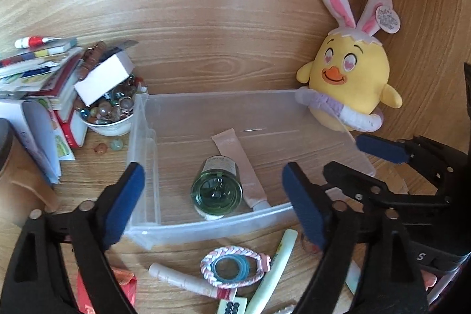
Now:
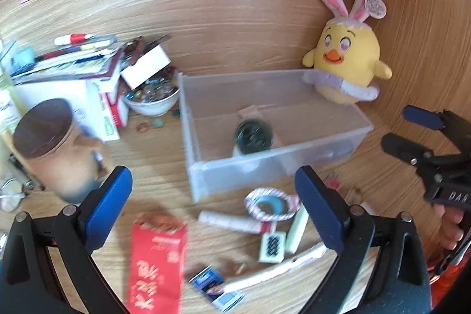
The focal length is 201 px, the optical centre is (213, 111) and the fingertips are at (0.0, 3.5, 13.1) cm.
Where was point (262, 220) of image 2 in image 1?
[220, 287]
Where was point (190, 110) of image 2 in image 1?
[153, 133]
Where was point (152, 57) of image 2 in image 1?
[108, 70]
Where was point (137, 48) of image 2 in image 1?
[90, 58]
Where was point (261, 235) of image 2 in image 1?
[218, 300]
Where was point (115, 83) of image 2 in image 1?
[67, 99]
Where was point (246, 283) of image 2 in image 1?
out of view
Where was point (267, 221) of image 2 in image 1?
[226, 288]
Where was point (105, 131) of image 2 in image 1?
[58, 152]
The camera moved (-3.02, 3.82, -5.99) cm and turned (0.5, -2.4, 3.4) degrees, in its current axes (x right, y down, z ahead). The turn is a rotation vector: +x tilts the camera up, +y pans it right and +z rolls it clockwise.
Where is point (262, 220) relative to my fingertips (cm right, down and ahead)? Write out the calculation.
Same point in image 1: (220, 287)
Lens distortion: too large to triangulate
Depth by eye ≈ 17.9 cm
Right of the camera ≈ 5.0 cm
Down from the camera ≈ 11.1 cm
From the fingertips = (right, down, depth) - fingertips = (5.0, 11.1, 17.9) - (0.0, 3.5, 13.1) = (5.0, 7.6, 4.8) cm
Between the fingers? no
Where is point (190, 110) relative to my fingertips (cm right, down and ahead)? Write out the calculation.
Same point in image 1: (153, 133)
Lens distortion: small
Without the rotation = (153, 133) rotated by (-0.5, 2.4, -3.4) degrees = (163, 138)
Shift in y = 138 - 110 = 28 px
Pixels from centre = 138 - 111 = 27 px
Depth = (focal length × move down - pixels from centre × move ahead) / shift = (201 × 3.82 - 27 × (-5.99)) / 28 = (767.82 - (-161.73)) / 28 = 929.55 / 28 = 33.2 cm
Right of the camera = (x - centre x) × depth / focal length = (190 - 213) × 33.2 / 201 = -3.8 cm
Down from the camera = (y - centre y) × depth / focal length = (110 - 111) × 33.2 / 201 = -0.2 cm
From the fingertips = (right, down, depth) - fingertips = (-3.8, -0.2, 33.2) - (0.0, 3.5, 13.1) = (-3.8, -3.7, 20.1) cm
Between the fingers? no
